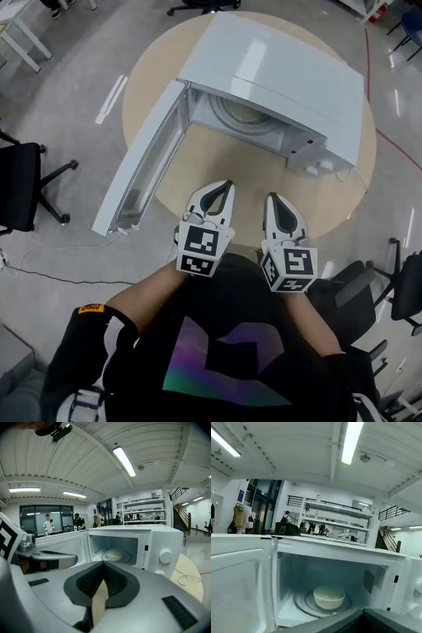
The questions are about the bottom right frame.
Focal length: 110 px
The offset in depth of the point at (378, 451) relative to the bowl located at (329, 597) is 1.70 metres.
The point at (365, 530) lies at roughly 3.21 metres from the camera.
Judging by eye, the point at (337, 471) is 3.28 metres from the camera.
The point at (384, 511) has a depth from the camera of 5.12 metres.
Along the camera's viewing axis, the point at (351, 489) is 3.60 metres out.
Along the camera's viewing axis, the point at (391, 467) is 2.25 metres out.
Measured from the camera, the point at (367, 600) is 0.32 metres away.
Taking depth into account, the bowl located at (329, 597) and the point at (367, 600) are 0.15 metres apart.
